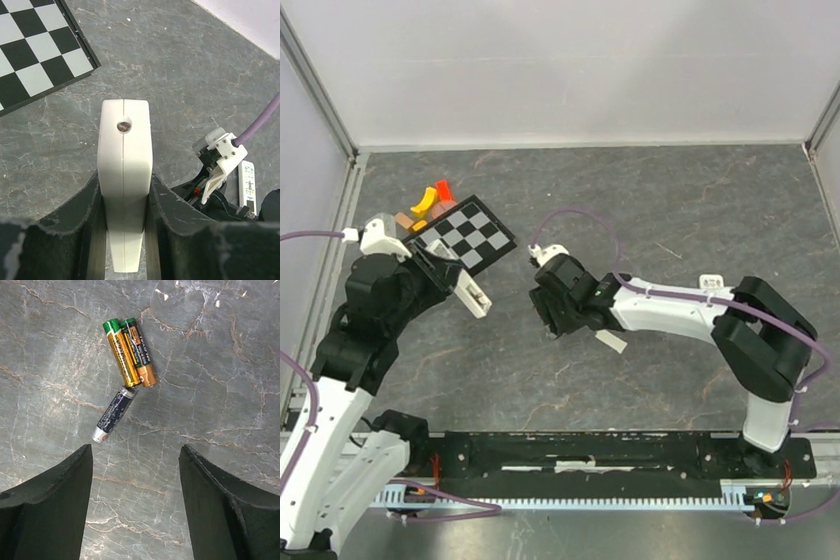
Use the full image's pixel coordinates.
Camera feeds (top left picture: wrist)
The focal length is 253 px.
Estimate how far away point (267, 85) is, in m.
0.773
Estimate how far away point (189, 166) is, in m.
0.507
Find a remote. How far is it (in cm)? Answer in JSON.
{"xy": [125, 134], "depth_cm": 9.7}
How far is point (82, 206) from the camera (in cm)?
8.7
